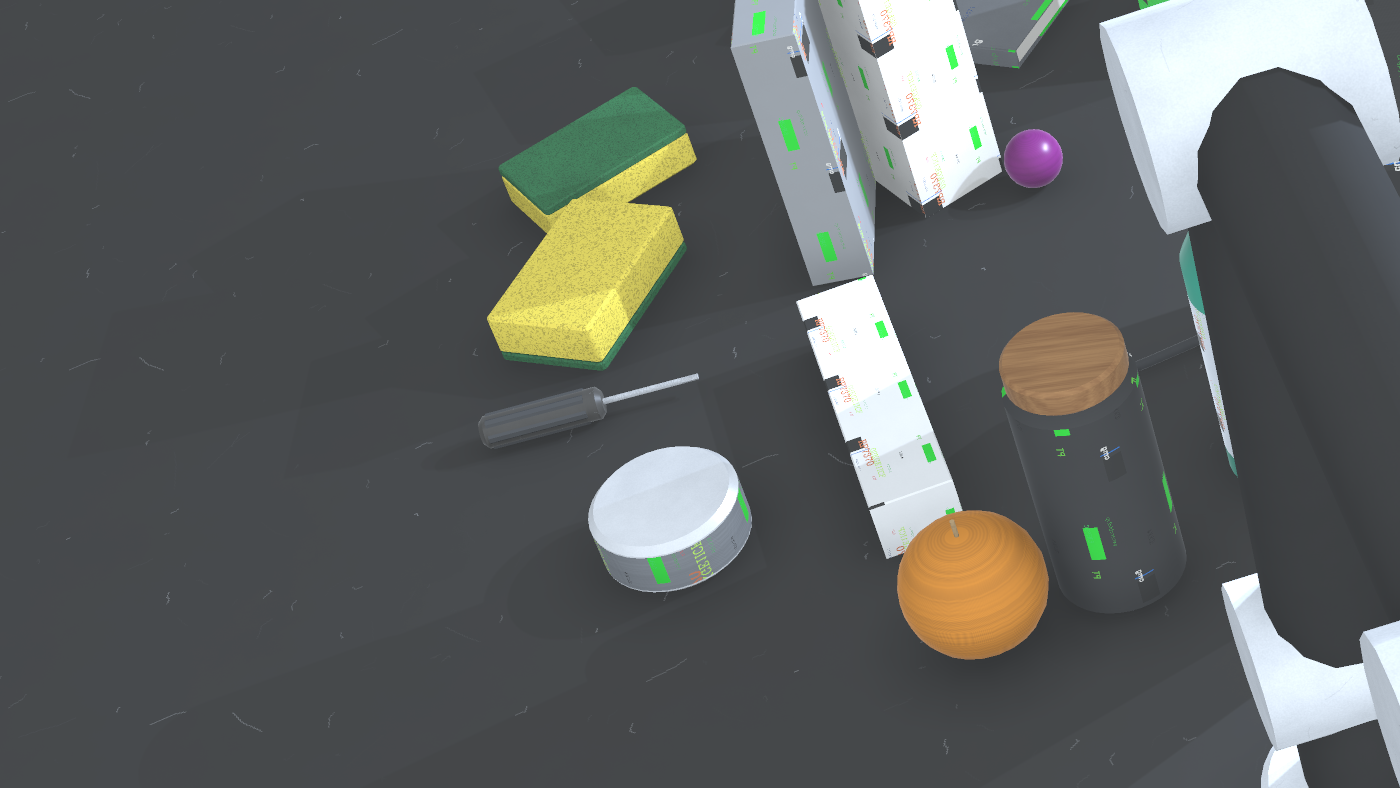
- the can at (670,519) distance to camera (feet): 5.5
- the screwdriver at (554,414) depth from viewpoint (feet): 5.9
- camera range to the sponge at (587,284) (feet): 6.1
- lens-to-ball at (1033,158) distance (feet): 6.0
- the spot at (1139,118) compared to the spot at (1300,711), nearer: spot at (1139,118)
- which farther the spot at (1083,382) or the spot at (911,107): spot at (911,107)
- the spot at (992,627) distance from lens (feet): 5.0
